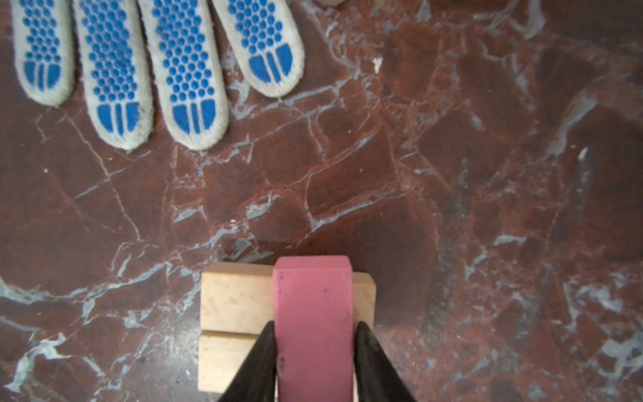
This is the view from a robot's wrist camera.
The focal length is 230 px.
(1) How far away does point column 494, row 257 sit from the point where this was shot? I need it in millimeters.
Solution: That's 108 mm.
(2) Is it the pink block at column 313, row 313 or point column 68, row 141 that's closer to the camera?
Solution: The pink block at column 313, row 313 is closer to the camera.
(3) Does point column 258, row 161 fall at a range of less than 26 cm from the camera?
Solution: yes
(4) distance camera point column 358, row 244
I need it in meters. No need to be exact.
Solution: Around 0.11 m.
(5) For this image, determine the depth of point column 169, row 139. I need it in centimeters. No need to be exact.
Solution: Estimated at 11 cm.
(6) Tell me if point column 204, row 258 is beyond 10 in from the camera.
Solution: no
